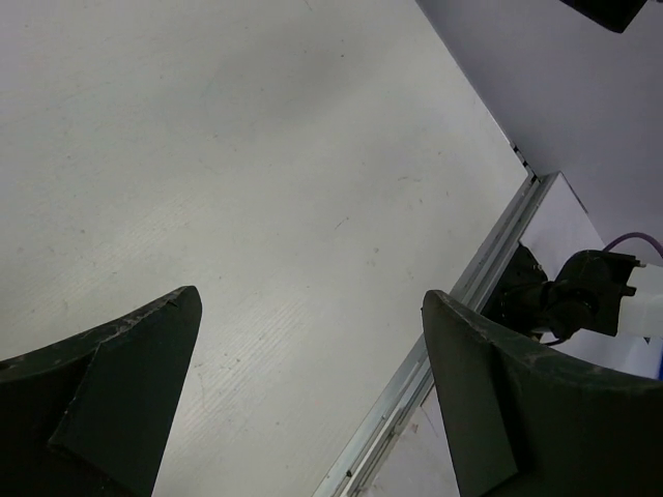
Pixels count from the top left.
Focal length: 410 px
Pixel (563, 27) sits 21 in from the camera.
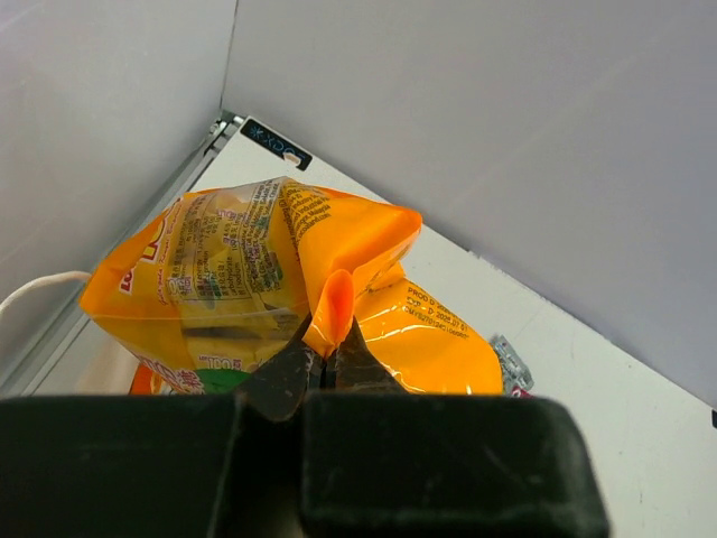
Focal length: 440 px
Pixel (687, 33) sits 15 in from the camera.
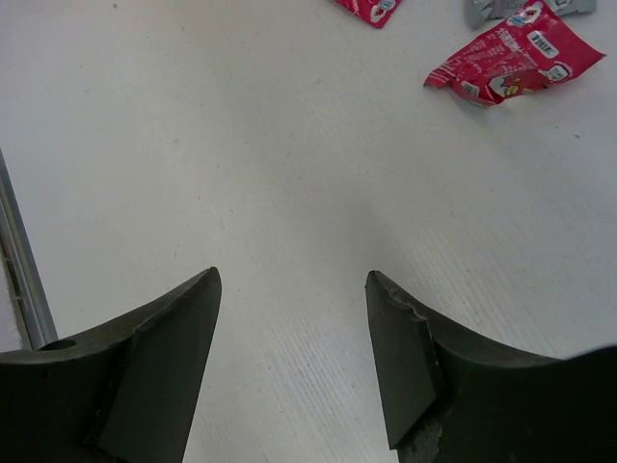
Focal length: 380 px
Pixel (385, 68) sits 13 in from the camera.
